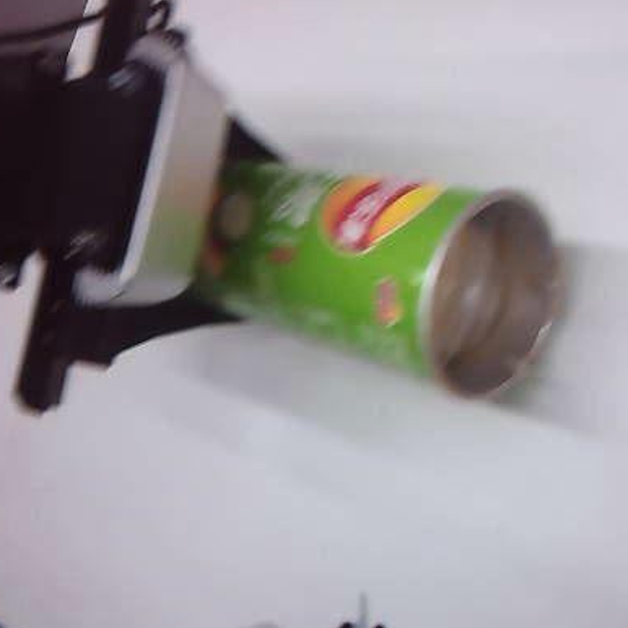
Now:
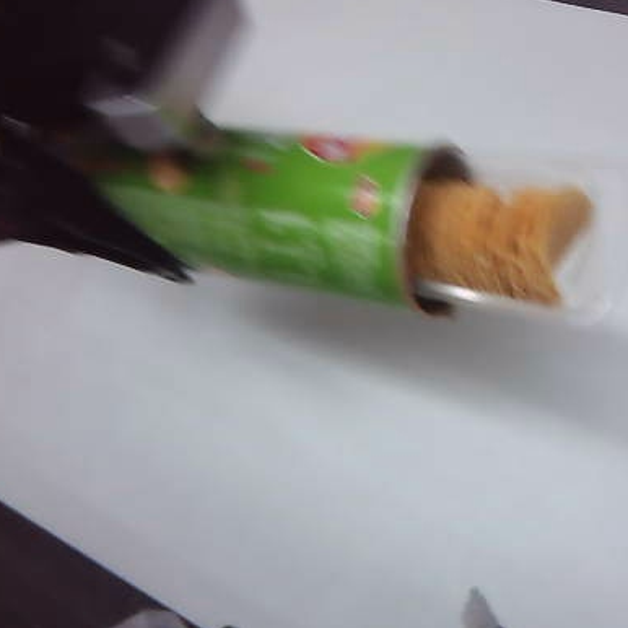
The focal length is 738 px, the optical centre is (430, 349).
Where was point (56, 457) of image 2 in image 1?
[67, 581]
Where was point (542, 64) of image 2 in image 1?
out of view
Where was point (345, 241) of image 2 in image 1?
moved
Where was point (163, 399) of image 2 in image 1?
[152, 498]
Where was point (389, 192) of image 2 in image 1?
moved
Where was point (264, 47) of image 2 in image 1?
[217, 56]
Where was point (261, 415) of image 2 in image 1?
[244, 505]
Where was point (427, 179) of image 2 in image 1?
moved
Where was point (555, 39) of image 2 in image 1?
out of view
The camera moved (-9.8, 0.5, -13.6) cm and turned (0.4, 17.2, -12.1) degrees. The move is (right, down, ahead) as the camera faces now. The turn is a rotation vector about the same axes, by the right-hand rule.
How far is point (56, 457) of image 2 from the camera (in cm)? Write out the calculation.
In image 1: (67, 581)
Lens distortion: small
Without the rotation = (67, 581) rotated by (-0.4, -17.2, 12.1) degrees = (-325, 516)
Parallax in x = -325 - 56 = -381 px
Pixels from centre = -325 - 430 = -755 px
Depth = (focal length · move right - pixels from centre · move ahead) / parallax = (738 · (-9.8) - (-755) · (-13.6)) / (-381) = (-7232.4 - 10268) / (-381) = -17500.4 / (-381) = 45.9 cm
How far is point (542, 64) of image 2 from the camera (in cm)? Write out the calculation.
In image 1: out of view, so can't triangulate
Depth ≈ 47.6 cm
